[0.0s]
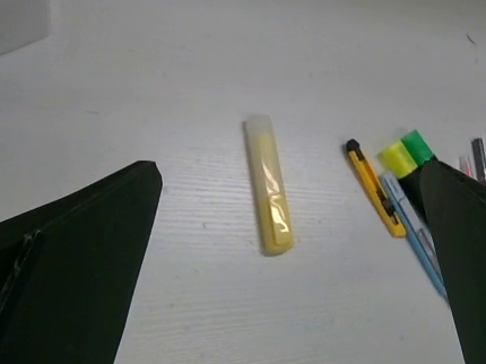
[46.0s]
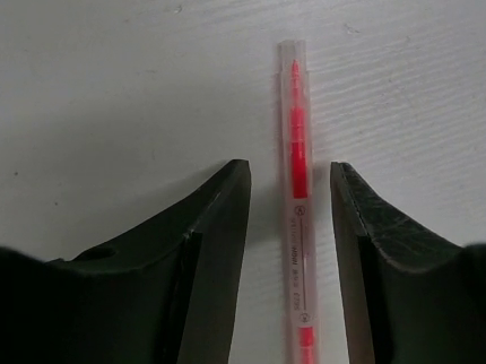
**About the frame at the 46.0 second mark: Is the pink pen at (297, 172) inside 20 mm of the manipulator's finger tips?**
Yes.

